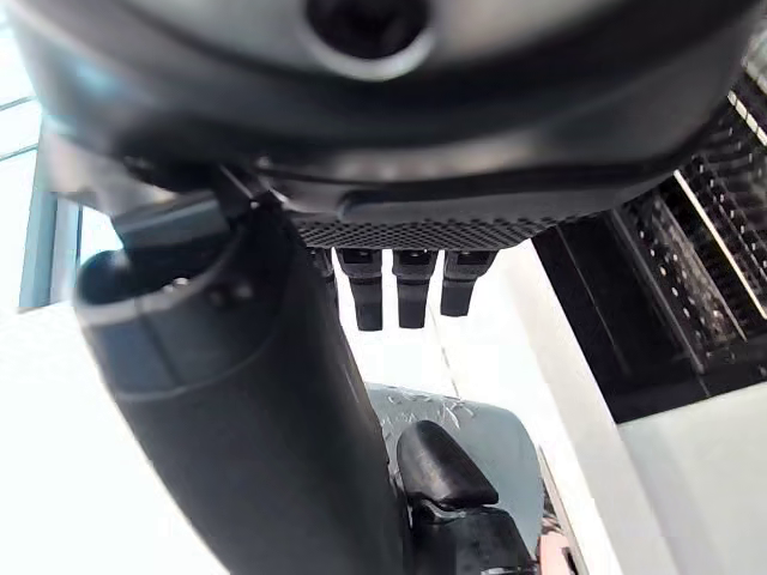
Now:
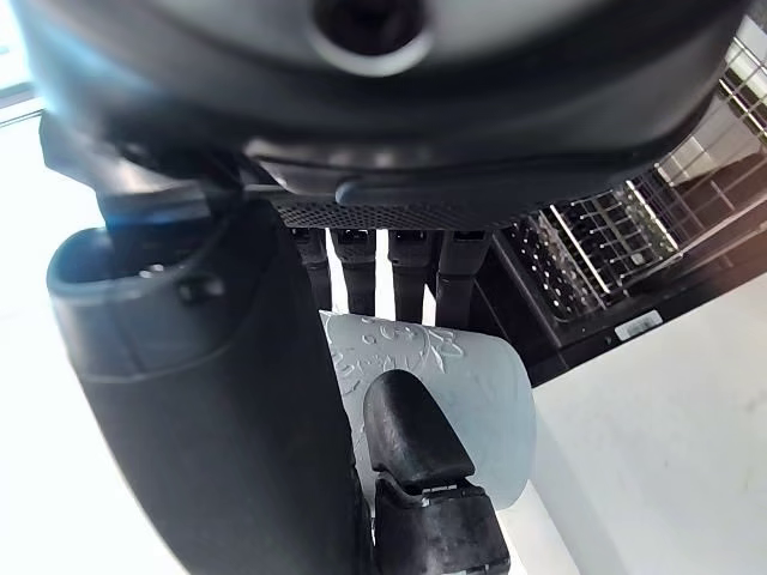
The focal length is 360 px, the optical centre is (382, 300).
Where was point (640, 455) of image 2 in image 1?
out of view
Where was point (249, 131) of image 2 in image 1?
on the gripper
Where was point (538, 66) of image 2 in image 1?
on the gripper
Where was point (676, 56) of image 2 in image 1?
on the gripper
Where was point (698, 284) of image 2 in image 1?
out of view
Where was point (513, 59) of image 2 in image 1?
on the gripper
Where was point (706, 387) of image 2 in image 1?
out of view
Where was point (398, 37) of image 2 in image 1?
on the gripper
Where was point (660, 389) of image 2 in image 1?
out of view
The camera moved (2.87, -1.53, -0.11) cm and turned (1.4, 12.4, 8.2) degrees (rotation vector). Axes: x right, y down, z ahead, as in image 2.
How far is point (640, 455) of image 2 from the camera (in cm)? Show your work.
In image 1: out of view, so can't triangulate
Estimated depth ≈ 31.6 cm
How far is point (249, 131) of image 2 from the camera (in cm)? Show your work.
In image 1: it moves with the camera, so can't triangulate
Estimated depth ≈ 4.5 cm
